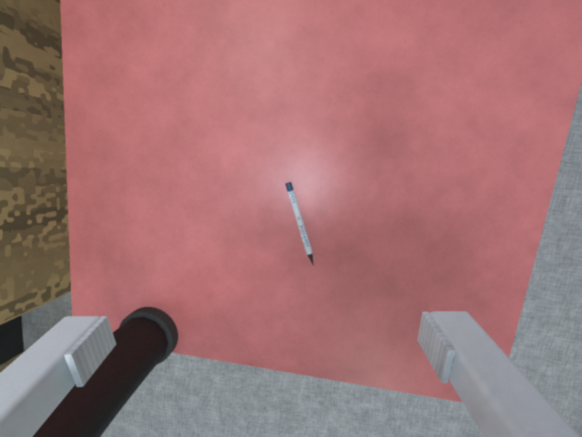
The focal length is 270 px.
[INFO] viewer distance to the point at x=4, y=231: 467 mm
[INFO] the point at x=384, y=192 vs the point at x=289, y=392 farther: the point at x=289, y=392
[INFO] distance from the point at x=289, y=392 to the pen near x=299, y=220: 1284 mm
[INFO] range to the pen near x=299, y=220: 370 mm
